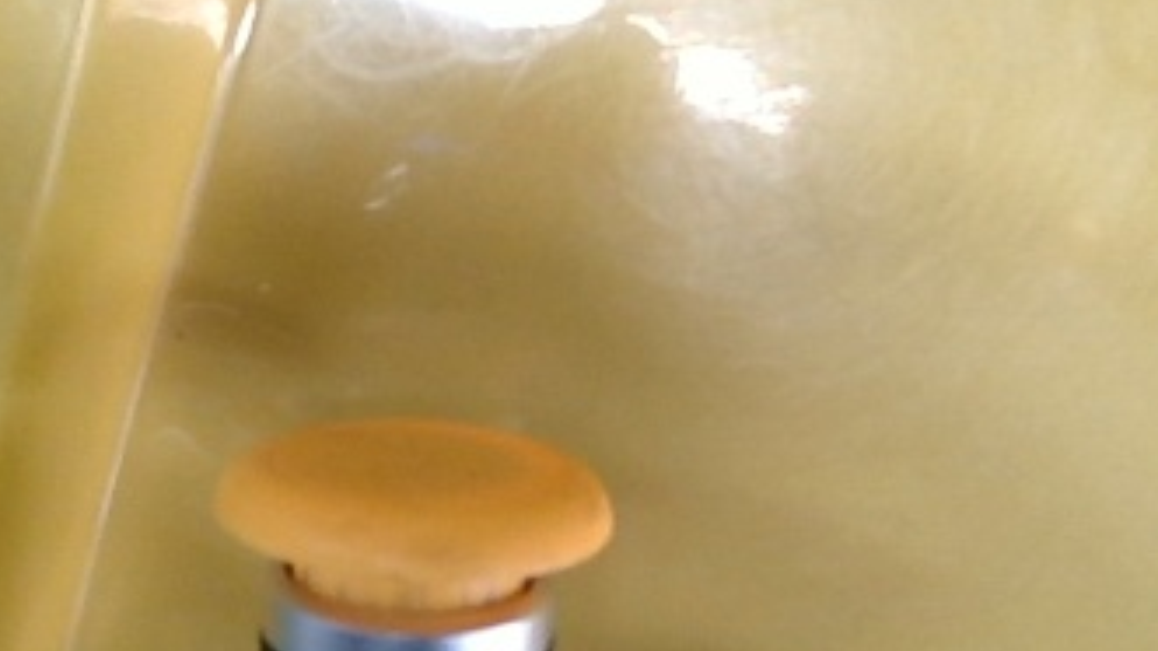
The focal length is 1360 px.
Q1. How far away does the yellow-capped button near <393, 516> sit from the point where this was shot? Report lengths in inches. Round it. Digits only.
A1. 5

